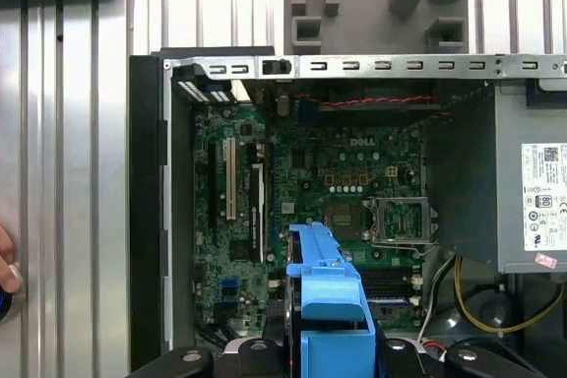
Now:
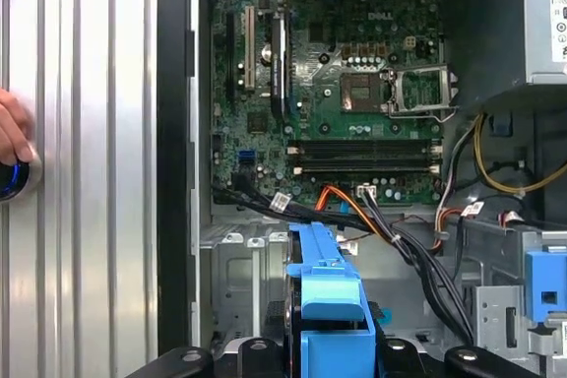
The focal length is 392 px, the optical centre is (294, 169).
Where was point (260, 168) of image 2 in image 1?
[242, 299]
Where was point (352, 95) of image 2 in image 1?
[334, 223]
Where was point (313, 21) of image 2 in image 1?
[295, 147]
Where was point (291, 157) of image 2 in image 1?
[273, 289]
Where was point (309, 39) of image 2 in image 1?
[291, 166]
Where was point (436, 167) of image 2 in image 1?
[417, 299]
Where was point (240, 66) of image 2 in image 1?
[222, 194]
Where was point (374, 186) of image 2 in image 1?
hidden
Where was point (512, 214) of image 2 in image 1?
hidden
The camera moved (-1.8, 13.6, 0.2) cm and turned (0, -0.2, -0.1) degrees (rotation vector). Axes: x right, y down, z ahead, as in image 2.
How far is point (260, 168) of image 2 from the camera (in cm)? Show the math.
Same point in image 1: (242, 299)
Lens distortion: small
With the camera's turn undone = (242, 299) rotated by (0, 0.2, 0.1) degrees = (243, 299)
Parallax in y = 299 - 168 = 131 px
Pixels from centre = 299 - 169 = 130 px
Depth = (focal length × move down - pixels from centre × move ahead) / parallax = (392 × 13.6 - 130 × 0.2) / 131 = (5331.2 - 26) / 131 = 5305.2 / 131 = 40.5 cm
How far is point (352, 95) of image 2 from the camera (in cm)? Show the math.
Same point in image 1: (334, 223)
Lens distortion: small
With the camera's turn undone = (334, 223) rotated by (0, 0.2, 0.1) degrees = (335, 223)
Parallax in y = 223 - 95 = 128 px
Pixels from centre = 223 - 169 = 54 px
Depth = (focal length × move down - pixels from centre × move ahead) / parallax = (392 × 13.6 - 54 × 0.2) / 128 = (5331.2 - 10.8) / 128 = 5320.4 / 128 = 41.6 cm
